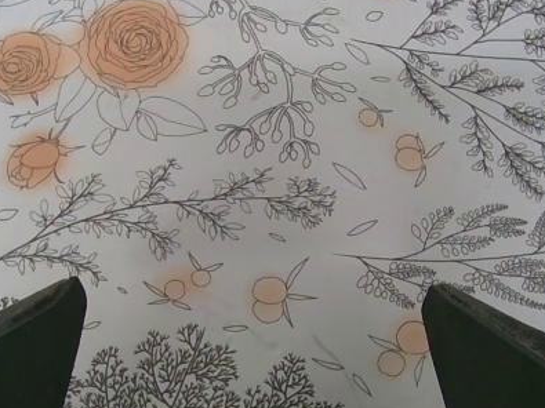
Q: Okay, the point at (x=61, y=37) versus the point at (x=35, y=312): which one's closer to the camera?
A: Between the point at (x=61, y=37) and the point at (x=35, y=312), the one that comes first in depth is the point at (x=35, y=312).
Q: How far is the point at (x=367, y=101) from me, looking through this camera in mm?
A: Along the camera's viewing axis, the point at (x=367, y=101) is 195 mm out.
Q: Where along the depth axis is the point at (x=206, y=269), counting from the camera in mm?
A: Measured from the camera, the point at (x=206, y=269) is 176 mm away.
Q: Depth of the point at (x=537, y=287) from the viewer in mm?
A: From the lens, the point at (x=537, y=287) is about 176 mm away.
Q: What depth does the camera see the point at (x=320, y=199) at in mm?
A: From the lens, the point at (x=320, y=199) is about 184 mm away.
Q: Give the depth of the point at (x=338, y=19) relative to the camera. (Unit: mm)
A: The point at (x=338, y=19) is at a depth of 205 mm.
